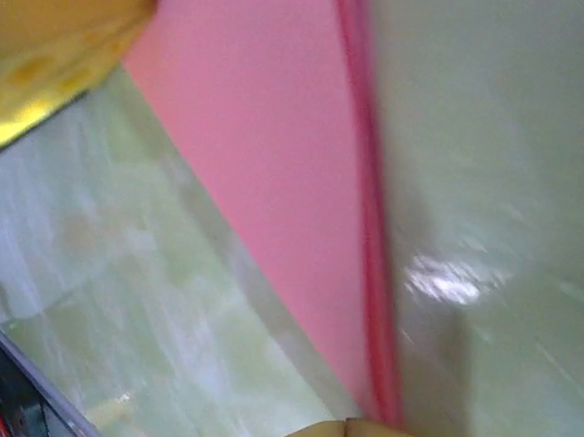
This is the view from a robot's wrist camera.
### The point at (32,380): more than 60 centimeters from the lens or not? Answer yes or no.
No.

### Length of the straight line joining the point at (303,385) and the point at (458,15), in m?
0.08 meters.

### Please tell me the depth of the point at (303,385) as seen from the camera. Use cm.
10 centimeters.

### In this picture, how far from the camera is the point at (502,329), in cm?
7 centimeters.

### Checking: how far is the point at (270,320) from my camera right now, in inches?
4 inches.

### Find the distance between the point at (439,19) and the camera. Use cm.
6 centimeters.

